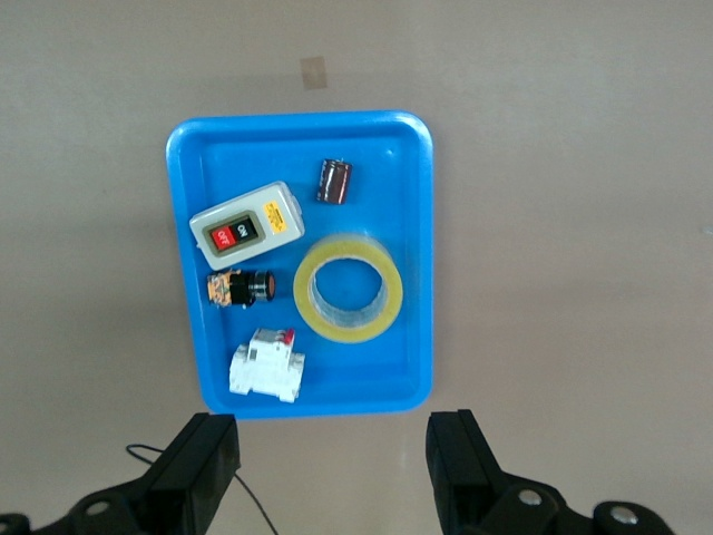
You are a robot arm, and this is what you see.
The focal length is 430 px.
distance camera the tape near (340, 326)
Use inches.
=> 18.0 in
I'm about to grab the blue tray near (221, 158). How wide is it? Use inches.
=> 10.3 in
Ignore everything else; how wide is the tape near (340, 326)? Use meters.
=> 0.114 m
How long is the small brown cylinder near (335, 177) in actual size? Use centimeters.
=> 4.3 cm
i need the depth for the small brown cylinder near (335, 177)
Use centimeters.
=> 43.5 cm
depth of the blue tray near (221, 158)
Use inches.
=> 17.7 in
